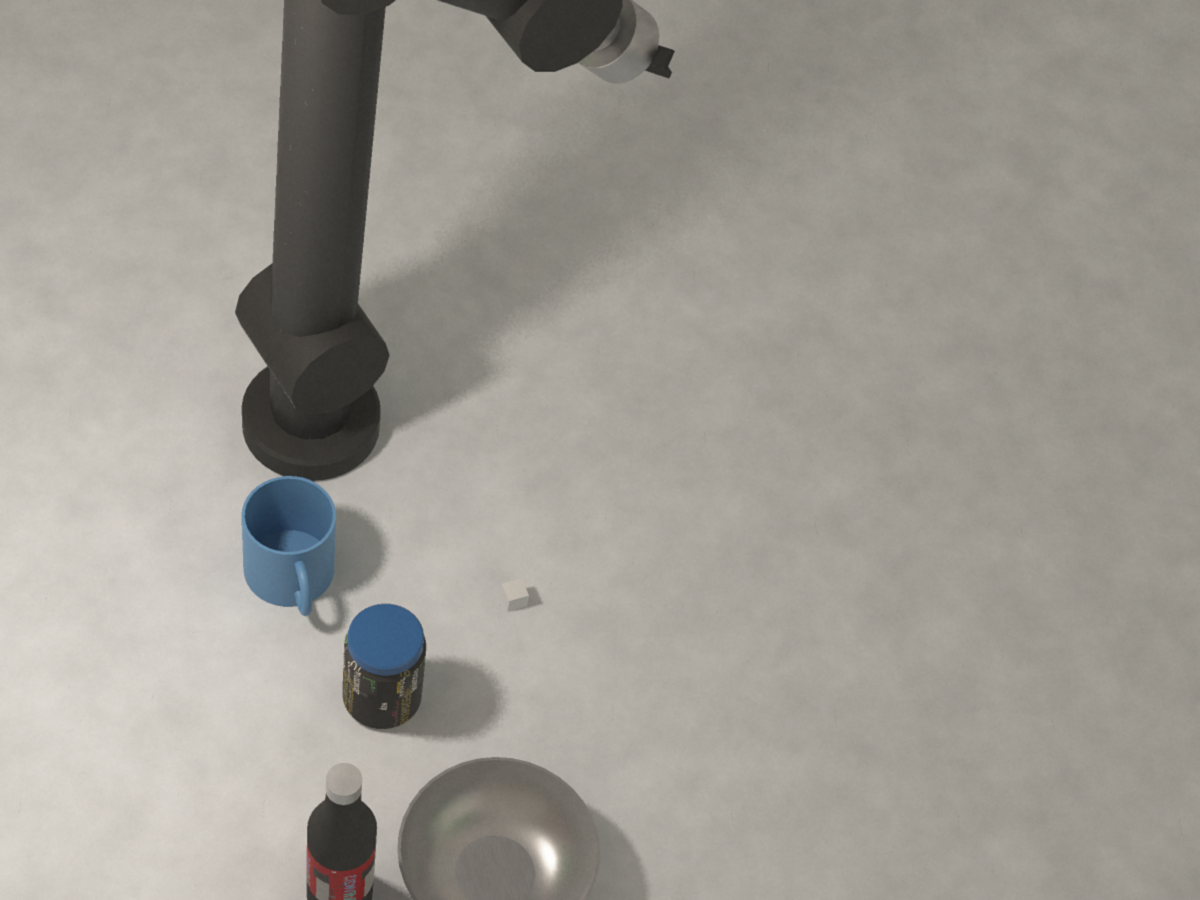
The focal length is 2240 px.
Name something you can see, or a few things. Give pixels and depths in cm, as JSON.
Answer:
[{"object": "mug", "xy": [289, 529], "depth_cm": 224.2}]

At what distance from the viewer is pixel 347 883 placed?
1946mm

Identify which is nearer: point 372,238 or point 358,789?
point 358,789

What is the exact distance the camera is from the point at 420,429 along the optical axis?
2337mm

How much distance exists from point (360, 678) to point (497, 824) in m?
0.19

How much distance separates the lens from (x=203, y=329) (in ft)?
7.81

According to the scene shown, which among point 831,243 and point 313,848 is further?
point 831,243

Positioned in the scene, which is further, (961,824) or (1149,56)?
(1149,56)

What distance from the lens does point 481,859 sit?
2064 millimetres

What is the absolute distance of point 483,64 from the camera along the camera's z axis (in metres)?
2.65

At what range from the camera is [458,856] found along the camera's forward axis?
206.3 centimetres

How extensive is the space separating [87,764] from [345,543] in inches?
13.43

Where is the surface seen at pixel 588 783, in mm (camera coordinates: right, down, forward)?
(-11, 317, 2125)

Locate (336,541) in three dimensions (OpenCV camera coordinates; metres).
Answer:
(-0.265, 0.092, 2.247)

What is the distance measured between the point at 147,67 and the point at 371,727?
0.90m

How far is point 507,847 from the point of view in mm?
2074

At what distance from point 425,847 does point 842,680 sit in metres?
0.46

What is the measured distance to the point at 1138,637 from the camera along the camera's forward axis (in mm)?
2289
